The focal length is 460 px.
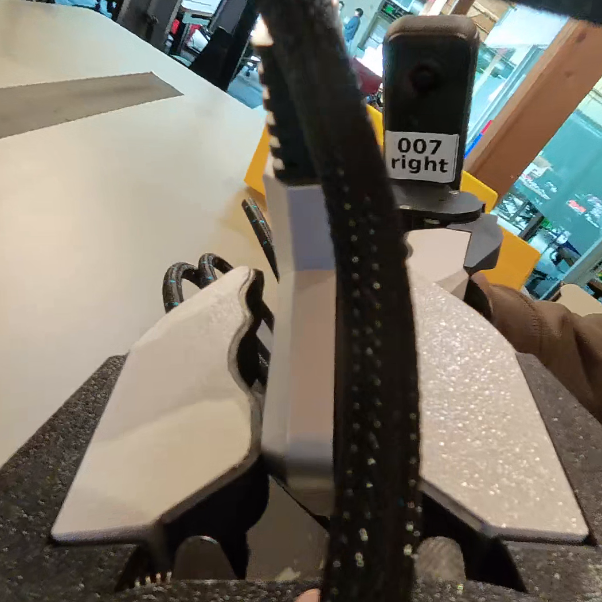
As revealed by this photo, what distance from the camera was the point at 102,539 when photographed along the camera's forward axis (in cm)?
6.2

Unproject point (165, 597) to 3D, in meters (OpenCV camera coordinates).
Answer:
(-0.015, 0.033, 0.052)

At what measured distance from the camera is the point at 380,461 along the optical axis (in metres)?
0.049

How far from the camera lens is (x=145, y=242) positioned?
300 millimetres

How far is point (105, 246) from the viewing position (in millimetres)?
276

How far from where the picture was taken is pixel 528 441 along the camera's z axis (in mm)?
73

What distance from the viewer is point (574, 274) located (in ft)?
10.734

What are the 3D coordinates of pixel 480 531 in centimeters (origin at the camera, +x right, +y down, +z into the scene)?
(2.5, 3.1, 6.1)

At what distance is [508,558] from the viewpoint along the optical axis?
0.190 ft

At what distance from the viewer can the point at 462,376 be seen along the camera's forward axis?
8.6cm

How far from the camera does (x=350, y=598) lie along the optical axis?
5.0 cm
